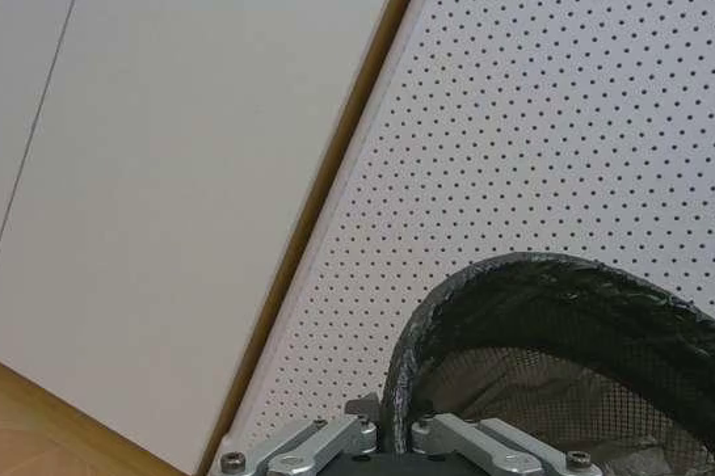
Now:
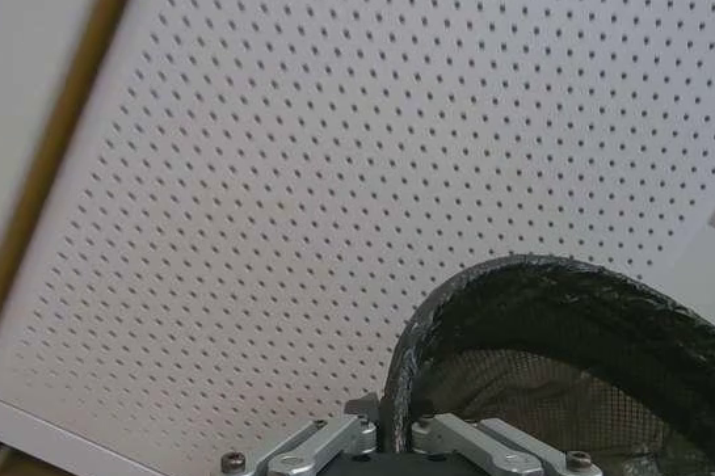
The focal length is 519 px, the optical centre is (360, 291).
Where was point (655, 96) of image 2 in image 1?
out of view
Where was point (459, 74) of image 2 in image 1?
[590, 228]
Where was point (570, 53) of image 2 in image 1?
[687, 202]
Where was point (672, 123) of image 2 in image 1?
out of view
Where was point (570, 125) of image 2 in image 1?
[698, 260]
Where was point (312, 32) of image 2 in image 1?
[468, 210]
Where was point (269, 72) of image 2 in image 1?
[437, 241]
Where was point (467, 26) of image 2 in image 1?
[592, 193]
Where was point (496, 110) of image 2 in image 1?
[626, 253]
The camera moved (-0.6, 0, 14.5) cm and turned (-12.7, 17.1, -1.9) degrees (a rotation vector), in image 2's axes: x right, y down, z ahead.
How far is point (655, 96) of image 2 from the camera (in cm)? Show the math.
Match in image 1: out of view, so can't triangulate
Depth ≈ 51.1 cm
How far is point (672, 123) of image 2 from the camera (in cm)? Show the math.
Match in image 1: out of view, so can't triangulate
Depth ≈ 51.5 cm
